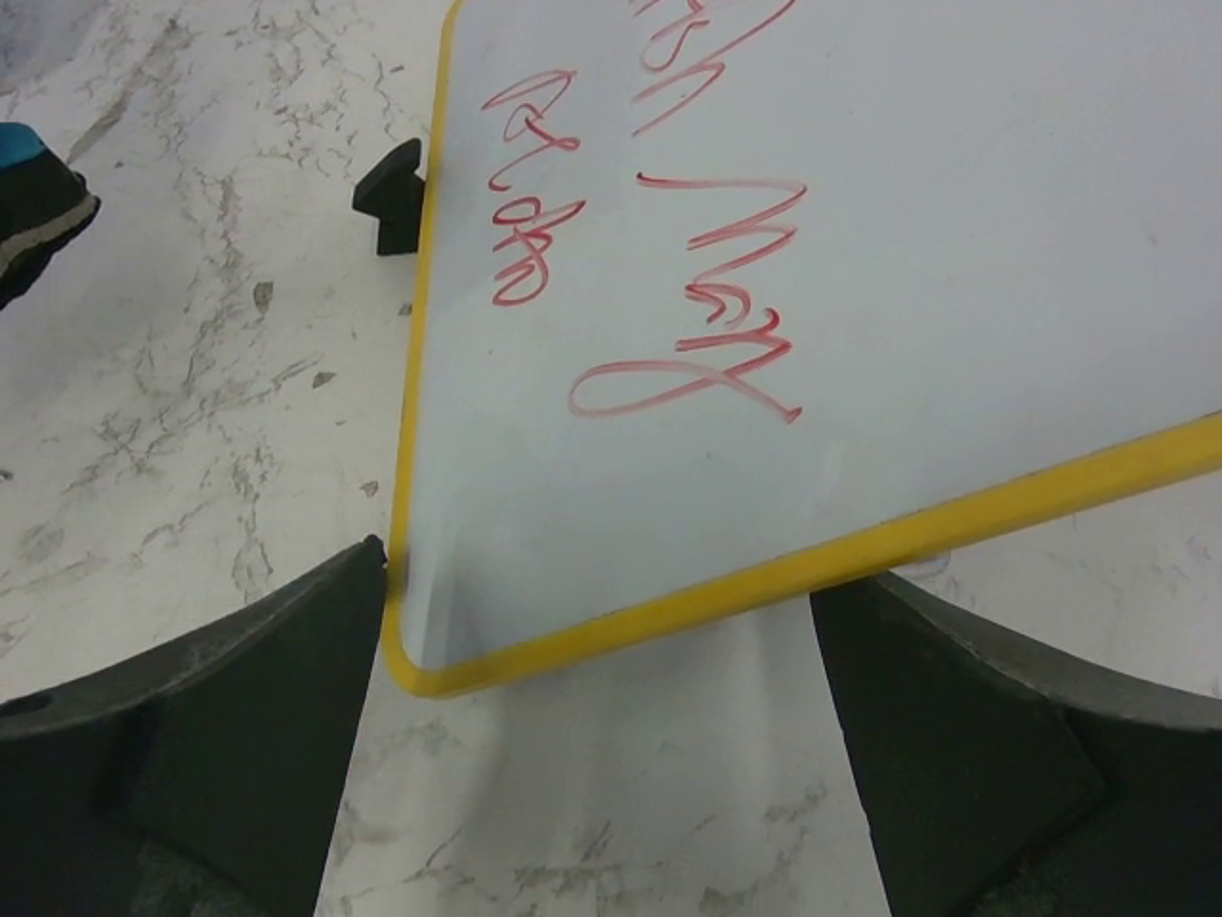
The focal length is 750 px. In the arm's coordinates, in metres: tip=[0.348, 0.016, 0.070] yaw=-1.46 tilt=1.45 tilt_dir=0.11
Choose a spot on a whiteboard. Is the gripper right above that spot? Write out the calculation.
Whiteboard: at (791, 276)
Going straight down, the gripper lands at: (597, 564)
Gap right in the image ~ 0.037 m
Gap up in the image ~ 0.043 m
Image right, in the arm's axes = (cos(yaw), sin(yaw)) = (cos(-1.46), sin(-1.46)) = (0.111, -0.994)
Image up, in the arm's axes = (-sin(yaw), cos(yaw)) = (0.994, 0.111)
Move = gap right * image right + gap up * image up = 0.037 * (0.111, -0.994) + 0.043 * (0.994, 0.111) = (0.047, -0.032) m
Goal = tip + move = (0.348, 0.016) + (0.047, -0.032) = (0.395, -0.016) m
Distance to move = sqrt(0.047**2 + (-0.032)**2) = 0.057 m
Lined up (within 0.02 m)? 0.057 >= 0.02, so no
